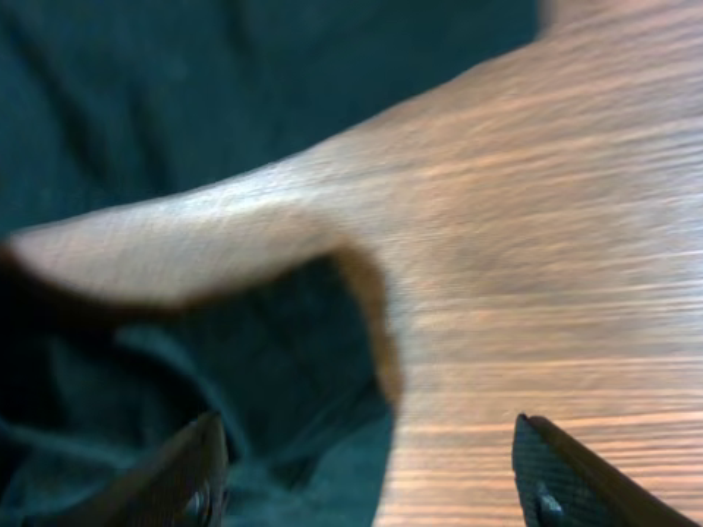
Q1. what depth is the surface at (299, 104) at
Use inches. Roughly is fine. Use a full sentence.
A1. The camera is separated from the surface at (299, 104) by 5 inches.

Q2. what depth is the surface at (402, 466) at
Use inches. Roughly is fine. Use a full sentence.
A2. The camera is separated from the surface at (402, 466) by 7 inches.

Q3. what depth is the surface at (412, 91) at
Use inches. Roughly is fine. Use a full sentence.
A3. The camera is separated from the surface at (412, 91) by 4 inches.

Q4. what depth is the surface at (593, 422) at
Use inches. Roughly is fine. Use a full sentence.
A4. The camera is separated from the surface at (593, 422) by 6 inches.

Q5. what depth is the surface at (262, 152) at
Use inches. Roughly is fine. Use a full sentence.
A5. The camera is separated from the surface at (262, 152) by 5 inches.

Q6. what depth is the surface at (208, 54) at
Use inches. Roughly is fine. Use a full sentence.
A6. The camera is separated from the surface at (208, 54) by 5 inches.

